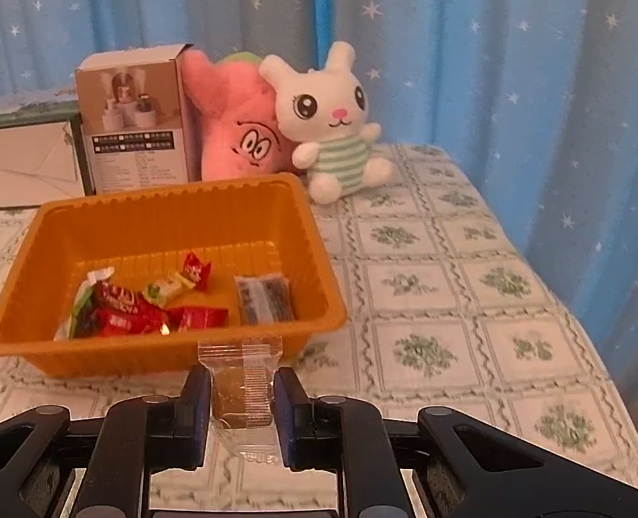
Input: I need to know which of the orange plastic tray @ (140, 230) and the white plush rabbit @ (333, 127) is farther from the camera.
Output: The white plush rabbit.
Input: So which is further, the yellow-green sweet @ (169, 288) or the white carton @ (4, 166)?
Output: The white carton.
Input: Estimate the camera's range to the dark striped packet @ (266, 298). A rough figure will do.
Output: Approx. 16 inches.
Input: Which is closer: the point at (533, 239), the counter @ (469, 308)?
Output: The counter @ (469, 308).
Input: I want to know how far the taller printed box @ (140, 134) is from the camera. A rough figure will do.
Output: Approx. 22 inches.
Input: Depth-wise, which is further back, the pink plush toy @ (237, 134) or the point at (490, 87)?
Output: The point at (490, 87).
